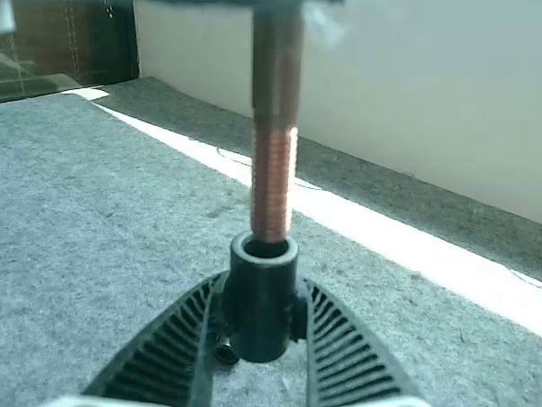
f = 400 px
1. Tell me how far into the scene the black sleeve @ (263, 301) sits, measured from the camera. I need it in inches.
4.3 inches or so.
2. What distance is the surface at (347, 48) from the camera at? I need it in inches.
It's roughly 19.0 inches from the lens.
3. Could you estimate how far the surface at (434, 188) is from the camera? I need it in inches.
The depth is 18.3 inches.
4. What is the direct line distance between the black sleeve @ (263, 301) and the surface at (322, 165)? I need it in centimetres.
Best guess: 39.9 centimetres.
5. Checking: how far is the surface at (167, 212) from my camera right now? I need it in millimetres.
About 387 millimetres.
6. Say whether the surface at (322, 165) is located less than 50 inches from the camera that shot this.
Yep.
